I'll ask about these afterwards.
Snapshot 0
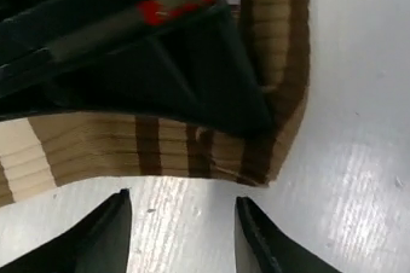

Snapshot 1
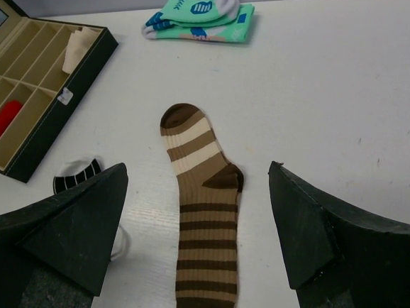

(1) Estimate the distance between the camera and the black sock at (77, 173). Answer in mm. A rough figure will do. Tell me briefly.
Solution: Its depth is about 473 mm.
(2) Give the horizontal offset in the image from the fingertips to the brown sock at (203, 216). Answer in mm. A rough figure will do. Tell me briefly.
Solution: Maybe 1 mm to the right.
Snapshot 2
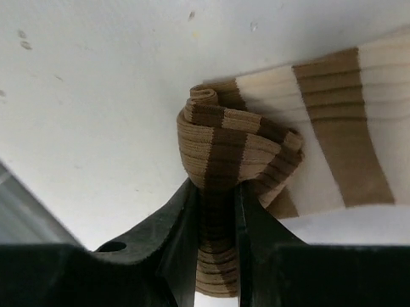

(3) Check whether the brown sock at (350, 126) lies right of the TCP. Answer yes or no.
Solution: Yes.
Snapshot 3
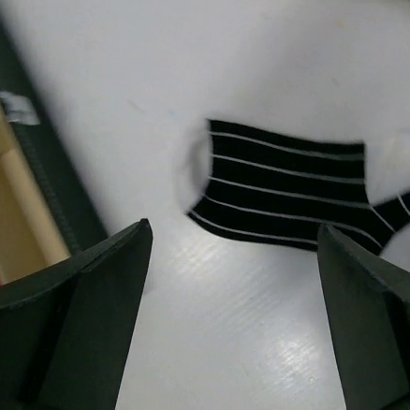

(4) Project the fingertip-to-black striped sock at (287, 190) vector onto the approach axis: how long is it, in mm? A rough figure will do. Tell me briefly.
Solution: I'd say 89 mm.
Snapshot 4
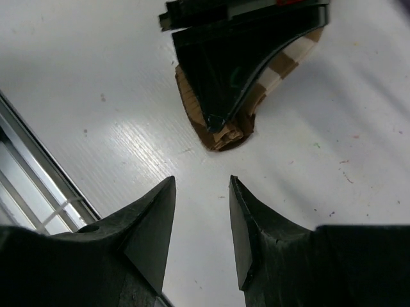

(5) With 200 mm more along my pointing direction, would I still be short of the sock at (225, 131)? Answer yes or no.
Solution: No.
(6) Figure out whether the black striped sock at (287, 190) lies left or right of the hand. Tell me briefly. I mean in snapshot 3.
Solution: Right, as far as I can tell.
